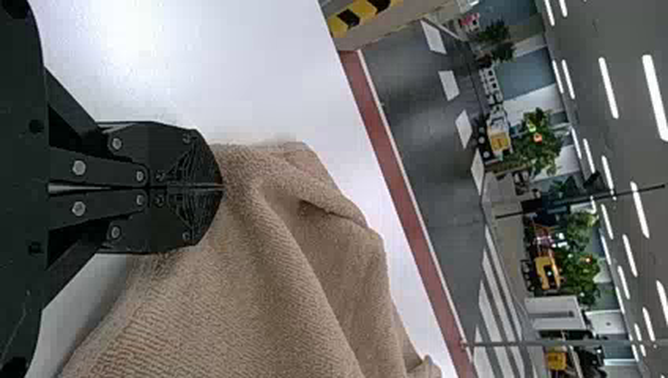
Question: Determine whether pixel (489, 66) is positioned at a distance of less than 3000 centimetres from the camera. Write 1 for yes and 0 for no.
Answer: 1

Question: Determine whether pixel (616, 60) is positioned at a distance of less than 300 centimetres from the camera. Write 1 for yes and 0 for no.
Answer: 0

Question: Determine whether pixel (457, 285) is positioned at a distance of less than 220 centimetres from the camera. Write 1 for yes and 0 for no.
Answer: 0

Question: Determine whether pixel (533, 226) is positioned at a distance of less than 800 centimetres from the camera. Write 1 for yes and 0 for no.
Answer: 0

